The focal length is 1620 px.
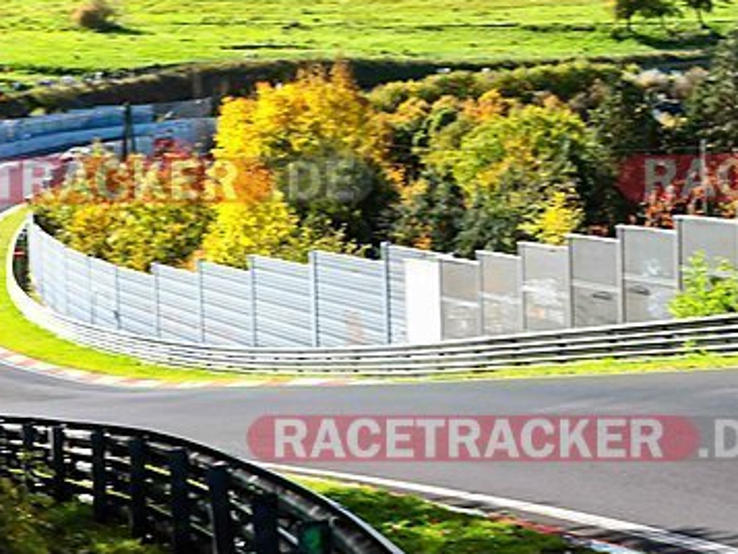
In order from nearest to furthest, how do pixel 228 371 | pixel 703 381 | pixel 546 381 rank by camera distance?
pixel 703 381 < pixel 546 381 < pixel 228 371

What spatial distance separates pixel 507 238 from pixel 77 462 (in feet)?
100

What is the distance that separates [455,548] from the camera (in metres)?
12.7

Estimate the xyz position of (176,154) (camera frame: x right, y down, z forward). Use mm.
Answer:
(-8790, -5668, 75177)

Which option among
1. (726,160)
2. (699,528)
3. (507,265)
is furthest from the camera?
(726,160)

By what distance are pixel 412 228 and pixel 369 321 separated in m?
13.0

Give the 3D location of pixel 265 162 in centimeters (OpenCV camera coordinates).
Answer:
(-414, -463, 6557)

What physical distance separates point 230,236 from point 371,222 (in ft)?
17.1

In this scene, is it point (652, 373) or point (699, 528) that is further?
point (652, 373)

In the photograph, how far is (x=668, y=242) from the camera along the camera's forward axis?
2999cm

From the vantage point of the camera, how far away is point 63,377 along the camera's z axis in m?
47.9

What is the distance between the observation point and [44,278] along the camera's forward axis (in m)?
65.6

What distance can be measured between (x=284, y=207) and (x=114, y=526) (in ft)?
139

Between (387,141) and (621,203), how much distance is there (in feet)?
72.1

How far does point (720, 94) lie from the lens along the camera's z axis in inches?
2370

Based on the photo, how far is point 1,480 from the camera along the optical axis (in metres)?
11.5

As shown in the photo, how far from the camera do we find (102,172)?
234ft

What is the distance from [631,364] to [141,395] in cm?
1441

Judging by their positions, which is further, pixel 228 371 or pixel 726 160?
pixel 726 160

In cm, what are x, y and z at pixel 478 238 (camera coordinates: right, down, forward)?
(335, -117, 4932)

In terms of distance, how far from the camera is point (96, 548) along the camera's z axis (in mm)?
15158

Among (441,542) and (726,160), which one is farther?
(726,160)

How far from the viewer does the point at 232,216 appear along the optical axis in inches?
2301
